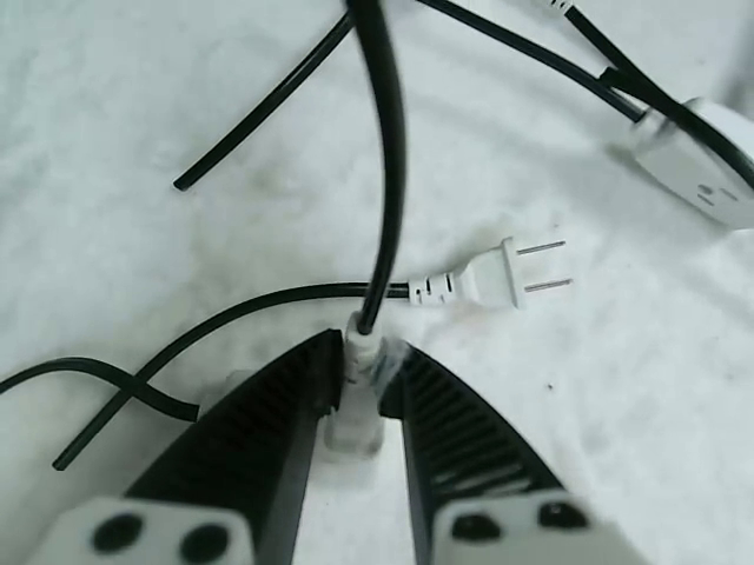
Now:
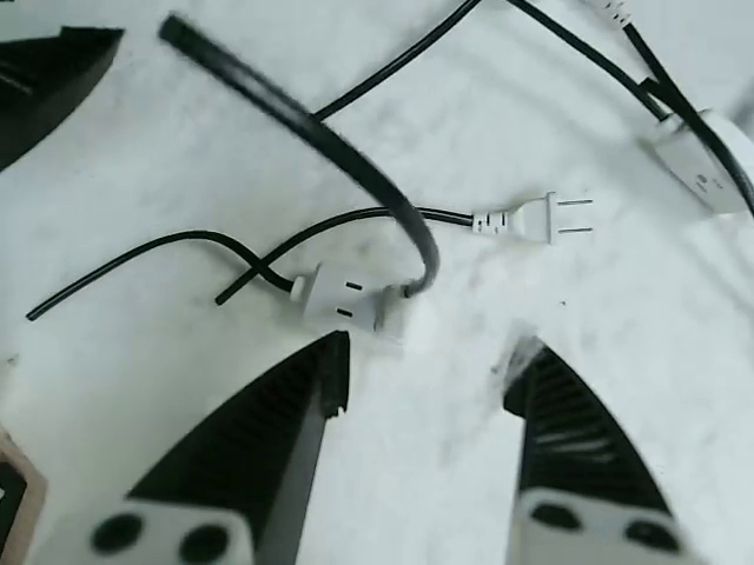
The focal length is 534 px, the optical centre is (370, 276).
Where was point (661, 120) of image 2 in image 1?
[636, 120]
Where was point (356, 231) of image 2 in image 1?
[248, 329]
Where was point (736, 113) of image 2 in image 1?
[728, 94]
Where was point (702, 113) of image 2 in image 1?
[691, 104]
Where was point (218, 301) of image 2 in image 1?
[59, 465]
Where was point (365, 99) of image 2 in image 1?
[249, 148]
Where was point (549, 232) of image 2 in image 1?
[513, 292]
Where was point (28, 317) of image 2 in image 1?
out of view
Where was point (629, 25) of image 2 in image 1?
[572, 9]
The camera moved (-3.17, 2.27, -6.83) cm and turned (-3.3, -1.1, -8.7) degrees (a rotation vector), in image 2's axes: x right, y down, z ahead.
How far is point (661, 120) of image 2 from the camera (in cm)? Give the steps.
Same point in image 1: (636, 120)
Lens distortion: small
Corrected for the turn = (636, 120) rotated by (3.3, 1.1, 8.7) degrees = (677, 129)
Shift in x = 677 - 661 = 16 px
Pixels from centre = 677 - 370 = 307 px
Depth = (focal length × move right - pixels from centre × move ahead) / shift = (534 × (-3.17) - 307 × (-6.83)) / 16 = (-1692.78 - (-2096.81)) / 16 = 404.03 / 16 = 25.3 cm
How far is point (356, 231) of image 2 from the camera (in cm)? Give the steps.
Same point in image 1: (248, 329)
Lens distortion: small
Corrected for the turn = (248, 329) rotated by (3.3, 1.1, 8.7) degrees = (255, 280)
Shift in x = 255 - 356 = -101 px
Pixels from centre = 255 - 370 = -115 px
Depth = (focal length × move right - pixels from centre × move ahead) / shift = (534 × (-3.17) - (-115) × (-6.83)) / (-101) = (-1692.78 - 785.45) / (-101) = -2478.23 / (-101) = 24.5 cm
